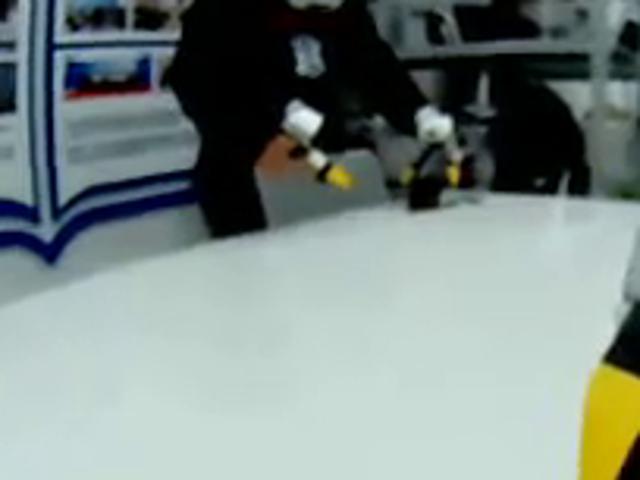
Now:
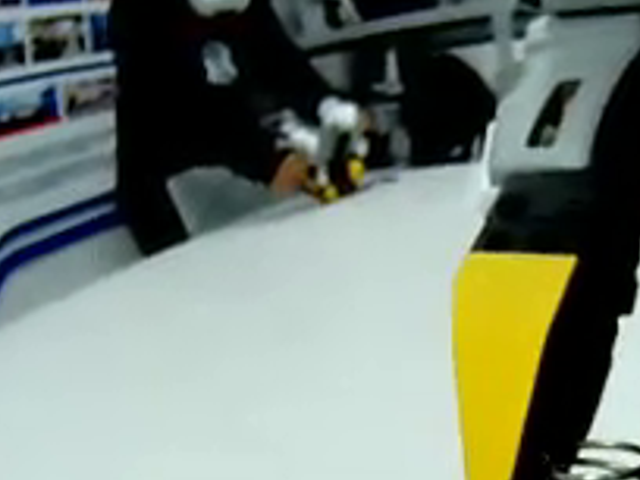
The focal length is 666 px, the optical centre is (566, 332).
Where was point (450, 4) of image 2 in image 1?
[551, 37]
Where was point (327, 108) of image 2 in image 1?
[420, 122]
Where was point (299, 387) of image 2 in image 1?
[375, 385]
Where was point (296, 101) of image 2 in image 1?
[387, 109]
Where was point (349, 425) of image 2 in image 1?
[423, 428]
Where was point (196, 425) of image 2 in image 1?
[267, 405]
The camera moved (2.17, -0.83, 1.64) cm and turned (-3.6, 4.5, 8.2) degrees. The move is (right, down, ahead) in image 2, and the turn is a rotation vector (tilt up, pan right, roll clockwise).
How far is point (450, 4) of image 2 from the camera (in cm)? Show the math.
In image 1: (551, 37)
Lens distortion: too large to triangulate
Estimated depth ~ 205.4 cm
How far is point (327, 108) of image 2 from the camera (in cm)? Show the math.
In image 1: (420, 122)
Lens distortion: too large to triangulate
Estimated depth ~ 140.2 cm
